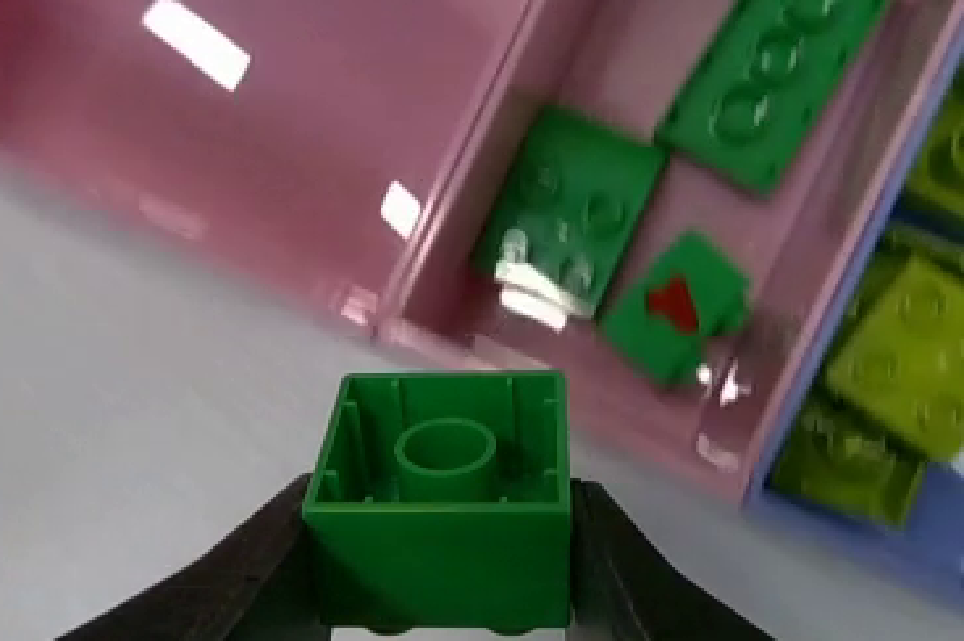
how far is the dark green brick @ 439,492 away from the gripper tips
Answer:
Distance is 19 millimetres.
